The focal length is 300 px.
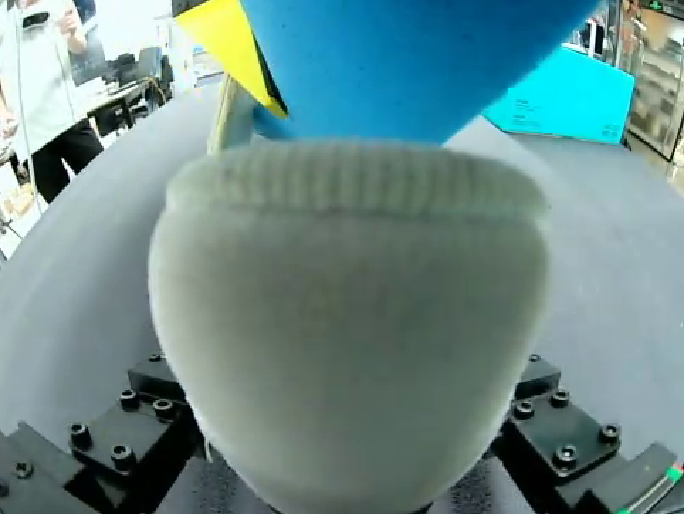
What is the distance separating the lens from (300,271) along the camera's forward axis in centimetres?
3.8

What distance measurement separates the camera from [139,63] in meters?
1.481

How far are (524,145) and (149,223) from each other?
1.384 ft

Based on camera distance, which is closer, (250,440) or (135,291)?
(250,440)

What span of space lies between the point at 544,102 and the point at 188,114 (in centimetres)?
61.7

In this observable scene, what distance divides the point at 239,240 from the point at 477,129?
15.36 inches

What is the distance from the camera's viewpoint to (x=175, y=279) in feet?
0.131

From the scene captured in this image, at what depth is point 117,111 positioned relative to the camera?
2.594 metres

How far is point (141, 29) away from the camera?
8.708 feet

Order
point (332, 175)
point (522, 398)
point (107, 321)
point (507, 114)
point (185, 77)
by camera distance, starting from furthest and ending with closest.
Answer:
point (185, 77), point (507, 114), point (107, 321), point (522, 398), point (332, 175)

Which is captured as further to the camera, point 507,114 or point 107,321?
point 507,114

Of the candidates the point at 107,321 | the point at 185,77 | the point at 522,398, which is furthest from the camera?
the point at 185,77

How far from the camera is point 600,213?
7.97 inches

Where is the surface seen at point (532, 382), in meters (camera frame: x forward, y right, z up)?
(0.063, 0.051, -0.035)

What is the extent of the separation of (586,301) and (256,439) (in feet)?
0.636

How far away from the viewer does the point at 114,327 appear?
144mm

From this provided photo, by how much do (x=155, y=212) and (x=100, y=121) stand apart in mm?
3877

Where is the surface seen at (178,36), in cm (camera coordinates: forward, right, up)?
(131.3, -108.0, 139.6)

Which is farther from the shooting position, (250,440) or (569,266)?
(569,266)

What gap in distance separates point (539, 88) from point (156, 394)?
0.463m

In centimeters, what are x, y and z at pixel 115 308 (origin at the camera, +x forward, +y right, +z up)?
(15.4, -14.9, -3.8)

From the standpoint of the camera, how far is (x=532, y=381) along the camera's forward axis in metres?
0.063

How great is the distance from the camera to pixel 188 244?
3.9 centimetres
